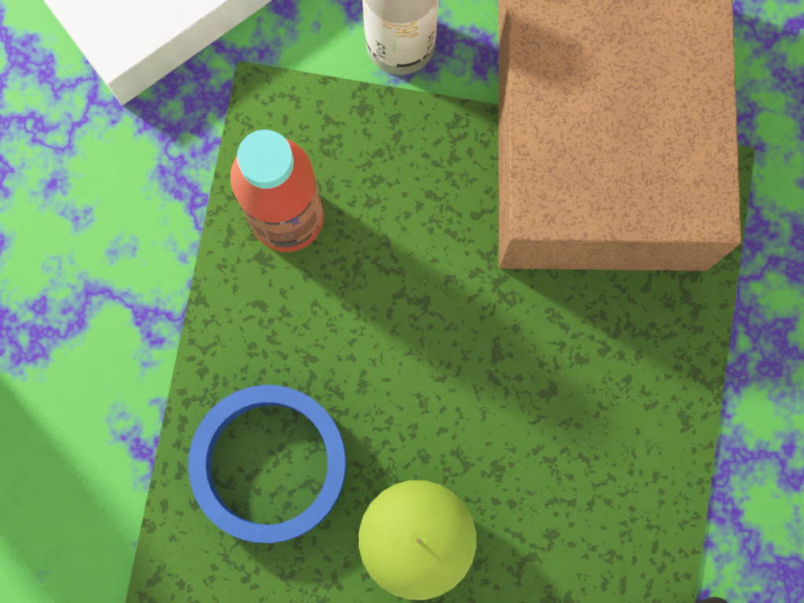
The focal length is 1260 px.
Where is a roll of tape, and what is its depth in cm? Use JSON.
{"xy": [209, 441], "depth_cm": 78.5}
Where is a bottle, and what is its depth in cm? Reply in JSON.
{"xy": [277, 191], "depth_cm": 71.4}
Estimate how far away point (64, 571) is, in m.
0.80
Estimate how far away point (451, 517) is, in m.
0.74
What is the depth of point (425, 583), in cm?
73.9
